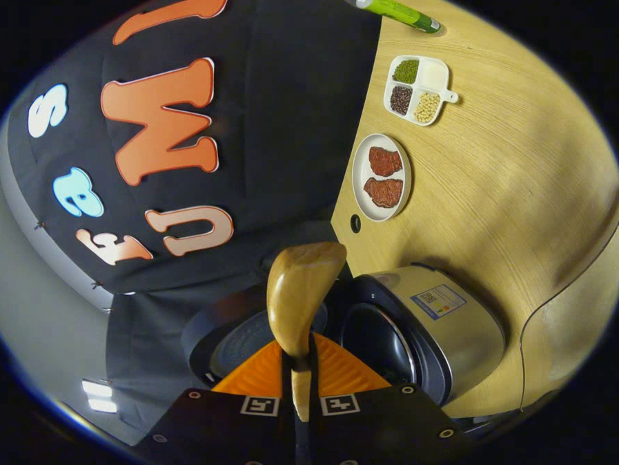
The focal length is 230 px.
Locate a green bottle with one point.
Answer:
[391, 7]

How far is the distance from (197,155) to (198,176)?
0.238 feet

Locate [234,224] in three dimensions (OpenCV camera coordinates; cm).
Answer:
(-24.0, -3.1, 68.4)

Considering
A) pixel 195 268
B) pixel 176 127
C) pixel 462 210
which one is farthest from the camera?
pixel 195 268

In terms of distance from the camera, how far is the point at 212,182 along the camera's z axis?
566 millimetres

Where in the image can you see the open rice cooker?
(426, 329)

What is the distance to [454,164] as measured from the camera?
28.0 cm

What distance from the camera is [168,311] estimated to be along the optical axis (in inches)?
34.06

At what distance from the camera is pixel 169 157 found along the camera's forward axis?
46.6 centimetres

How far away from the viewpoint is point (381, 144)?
44.6 centimetres

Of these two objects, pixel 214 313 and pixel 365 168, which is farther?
pixel 365 168

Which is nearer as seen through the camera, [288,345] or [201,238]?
[288,345]

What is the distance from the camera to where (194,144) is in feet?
1.54

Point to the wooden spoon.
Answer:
[300,294]

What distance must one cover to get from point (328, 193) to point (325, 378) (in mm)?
676

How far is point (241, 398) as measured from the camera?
5.9cm

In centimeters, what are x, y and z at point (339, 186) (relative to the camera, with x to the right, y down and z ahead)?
(9.9, -17.3, 71.1)

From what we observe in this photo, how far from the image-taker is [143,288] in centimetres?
77.7

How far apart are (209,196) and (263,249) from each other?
30.5 cm

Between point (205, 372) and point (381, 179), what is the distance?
52.3cm
